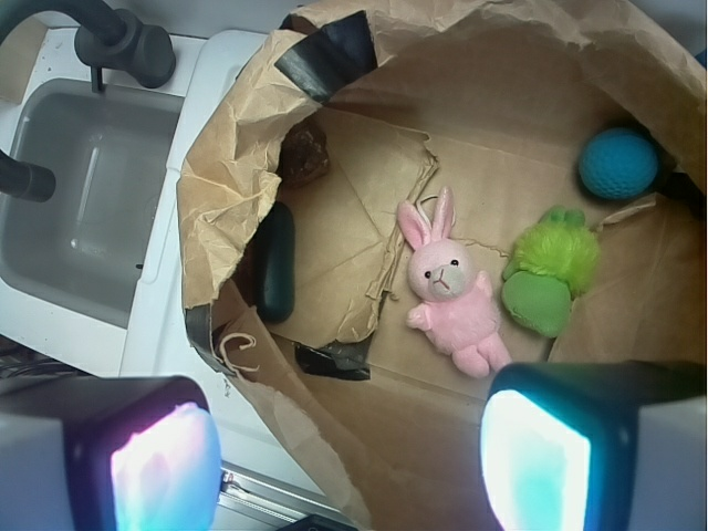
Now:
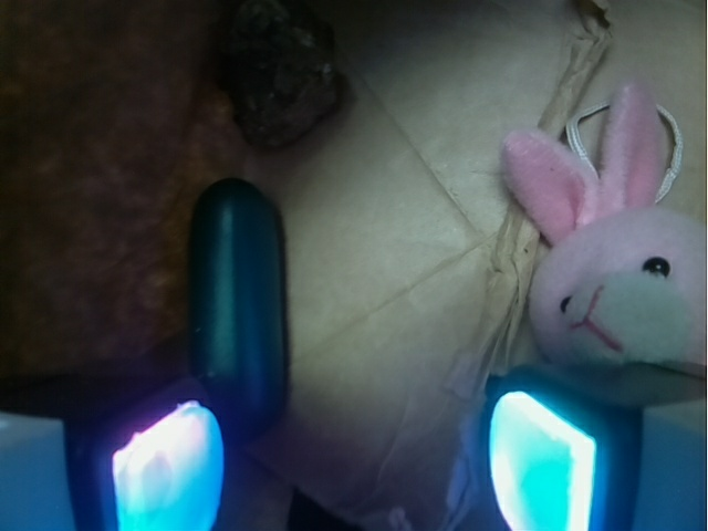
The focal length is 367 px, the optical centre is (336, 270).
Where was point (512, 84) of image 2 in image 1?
[399, 178]
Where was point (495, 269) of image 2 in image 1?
[387, 251]
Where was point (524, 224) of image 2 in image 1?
[400, 234]
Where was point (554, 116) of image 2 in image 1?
[413, 195]
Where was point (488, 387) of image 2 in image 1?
[382, 294]
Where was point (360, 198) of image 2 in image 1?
[333, 216]
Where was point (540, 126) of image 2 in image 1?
[408, 198]
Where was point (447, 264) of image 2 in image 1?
[368, 248]
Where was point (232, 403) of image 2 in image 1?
[278, 300]
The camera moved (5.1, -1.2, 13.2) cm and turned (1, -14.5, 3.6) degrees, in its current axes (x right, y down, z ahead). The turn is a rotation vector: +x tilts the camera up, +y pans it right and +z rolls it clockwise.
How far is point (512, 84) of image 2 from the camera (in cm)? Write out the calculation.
Same point in image 1: (399, 178)
Lens distortion: too large to triangulate
Estimated depth ≈ 9.2 cm
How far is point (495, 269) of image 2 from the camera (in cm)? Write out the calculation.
Same point in image 1: (387, 251)
Lens distortion: small
Without the rotation = (387, 251) rotated by (-1, 14.5, -3.6) degrees = (486, 250)
Parallax in y = 250 - 269 = -19 px
Pixels from centre = 250 - 270 = -20 px
Depth = (focal length · move down - pixels from centre · move ahead) / parallax = (367 · (-1.2) - (-20) · 13.2) / (-19) = (-440.4 - (-264)) / (-19) = -176.4 / (-19) = 9.3 cm
